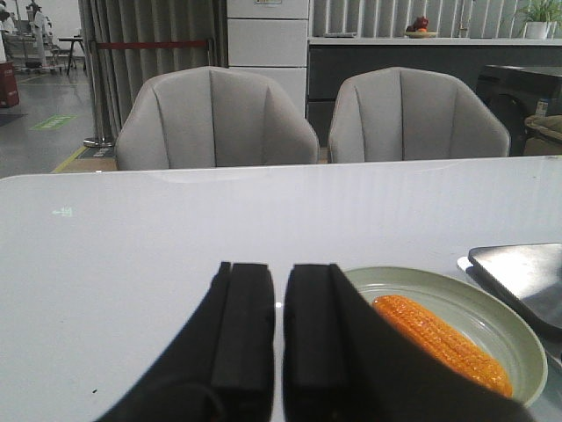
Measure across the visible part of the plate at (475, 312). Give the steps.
Actual size: about 17.3 cm
Edge pixels: (383, 267), (546, 376)
Apparent size = sqrt((546 - 383)^2 + (376 - 267)^2) = 196 px
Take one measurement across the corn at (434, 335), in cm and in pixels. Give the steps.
Actual size: about 12.3 cm
Edge pixels: (380, 297), (512, 391)
Apparent size = sqrt((512 - 380)^2 + (391 - 297)^2) = 162 px
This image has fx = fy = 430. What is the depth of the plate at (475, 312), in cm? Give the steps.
Depth = focal length * actual size / apparent size = 430 * 17.3 / 196 = 38.0 cm
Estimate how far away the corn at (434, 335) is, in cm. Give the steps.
Depth = focal length * actual size / apparent size = 430 * 12.3 / 162 = 32.6 cm
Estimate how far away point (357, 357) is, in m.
0.074
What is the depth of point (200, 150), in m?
1.135
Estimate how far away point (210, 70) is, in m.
1.155
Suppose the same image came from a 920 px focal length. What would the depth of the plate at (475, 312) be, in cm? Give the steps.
Depth = focal length * actual size / apparent size = 920 * 17.3 / 196 = 81.2 cm
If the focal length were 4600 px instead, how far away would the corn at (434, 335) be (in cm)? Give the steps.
Depth = focal length * actual size / apparent size = 4600 * 12.3 / 162 = 349.3 cm
